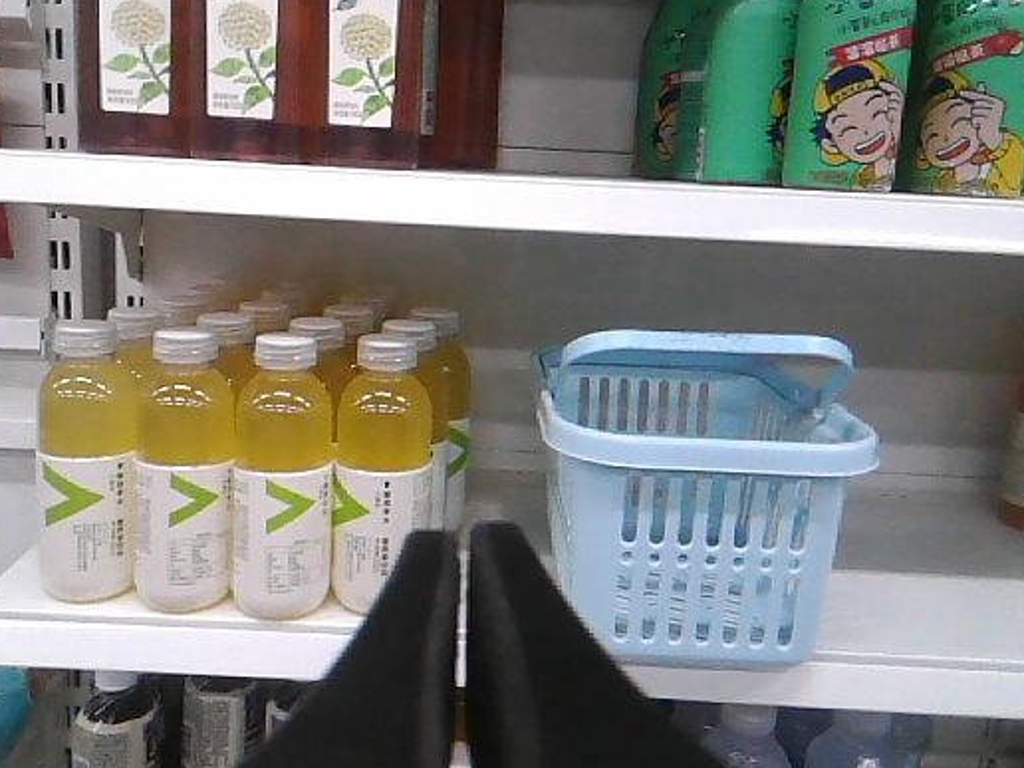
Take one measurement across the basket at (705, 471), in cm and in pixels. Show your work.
Real size ~ 20.4 cm
Edge pixels: (700, 665), (710, 333)
Apparent size = sqrt((710 - 700)**2 + (665 - 333)**2) = 332 px
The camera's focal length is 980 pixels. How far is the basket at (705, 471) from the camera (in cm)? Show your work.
Depth = focal length * real size / apparent size = 980 * 20.4 / 332 = 60.2 cm
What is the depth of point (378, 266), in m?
0.940
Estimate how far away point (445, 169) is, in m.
0.836
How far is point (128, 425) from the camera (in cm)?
63.7
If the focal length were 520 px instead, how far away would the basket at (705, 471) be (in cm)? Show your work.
Depth = focal length * real size / apparent size = 520 * 20.4 / 332 = 32.0 cm
